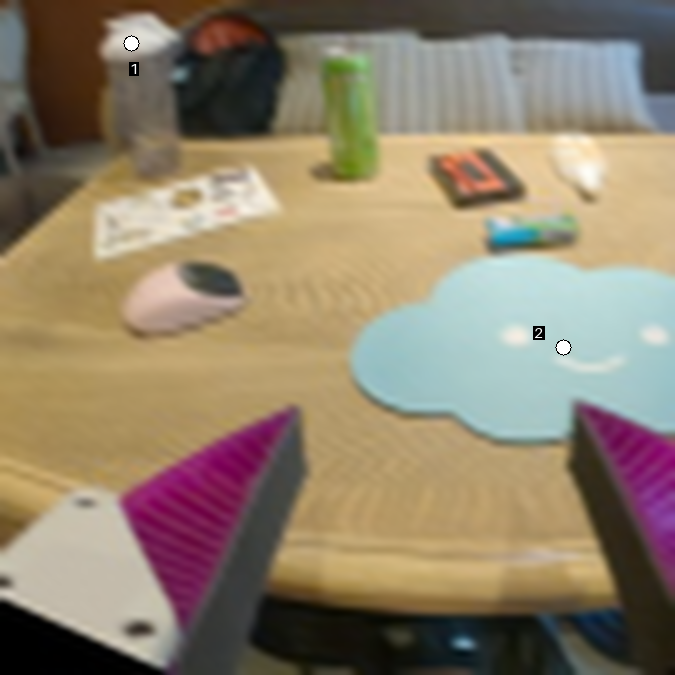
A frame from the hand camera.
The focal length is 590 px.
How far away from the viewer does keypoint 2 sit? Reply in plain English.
Approximately 40.0 centimetres.
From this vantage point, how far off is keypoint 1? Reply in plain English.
64.2 centimetres.
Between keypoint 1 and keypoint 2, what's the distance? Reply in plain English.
Roughly 61.0 centimetres in a straight line.
